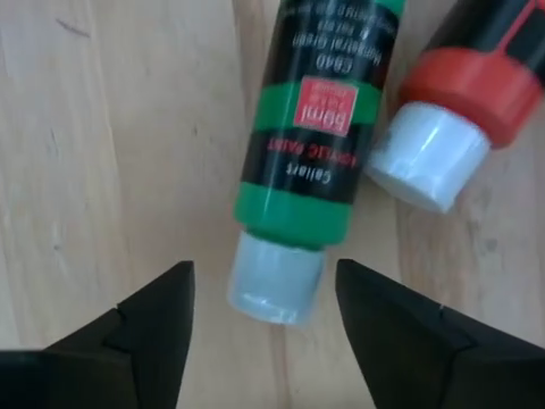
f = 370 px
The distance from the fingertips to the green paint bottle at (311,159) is 3.7 cm.
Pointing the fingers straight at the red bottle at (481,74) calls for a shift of 5.3 cm right and 5.6 cm up.
